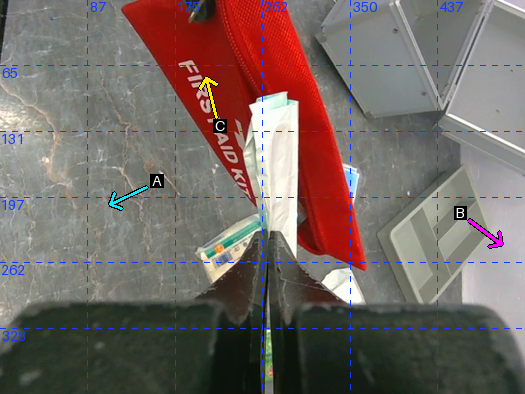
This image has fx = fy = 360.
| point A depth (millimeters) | 357 |
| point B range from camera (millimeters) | 615 |
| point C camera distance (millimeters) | 227 |
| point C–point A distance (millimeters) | 193 |
